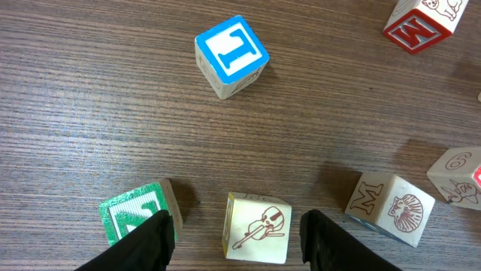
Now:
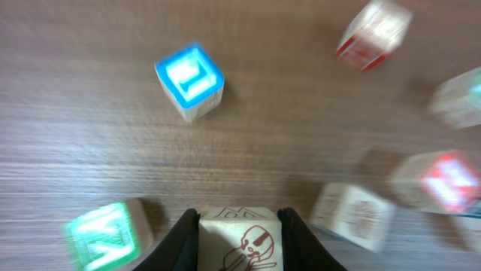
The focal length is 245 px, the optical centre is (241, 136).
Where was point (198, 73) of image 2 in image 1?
[241, 45]
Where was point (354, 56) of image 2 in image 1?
[406, 34]
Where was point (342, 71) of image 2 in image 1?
[388, 51]
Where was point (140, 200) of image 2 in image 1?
[169, 181]
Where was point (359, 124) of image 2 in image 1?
[402, 111]
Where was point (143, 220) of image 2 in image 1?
[175, 201]
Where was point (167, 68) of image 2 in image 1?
[207, 37]
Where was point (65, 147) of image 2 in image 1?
[90, 120]
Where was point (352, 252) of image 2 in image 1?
[383, 243]
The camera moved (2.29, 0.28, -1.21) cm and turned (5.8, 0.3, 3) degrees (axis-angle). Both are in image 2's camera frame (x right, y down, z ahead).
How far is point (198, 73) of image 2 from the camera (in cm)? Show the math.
Same point in image 1: (241, 45)
Lens distortion: small
With the camera's turn undone = (241, 45) rotated by (-5.8, -0.3, -3) degrees = (236, 72)
Shift in x = 236 - 198 = 38 px
Pixels from centre = 236 - 241 = -5 px
Depth = (focal length * move right - pixels from centre * move ahead) / shift = (245 * 2.29 - (-5) * (-1.21)) / 38 = (561.05 - 6.05) / 38 = 555 / 38 = 14.6 cm
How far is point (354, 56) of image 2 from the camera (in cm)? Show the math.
Same point in image 1: (406, 34)
Lens distortion: small
With the camera's turn undone = (406, 34) rotated by (-5.8, -0.3, -3) degrees = (393, 54)
Shift in x = 393 - 354 = 39 px
Pixels from centre = 393 - 241 = 152 px
Depth = (focal length * move right - pixels from centre * move ahead) / shift = (245 * 2.29 - 152 * (-1.21)) / 39 = (561.05 - (-183.92)) / 39 = 744.97 / 39 = 19.1 cm
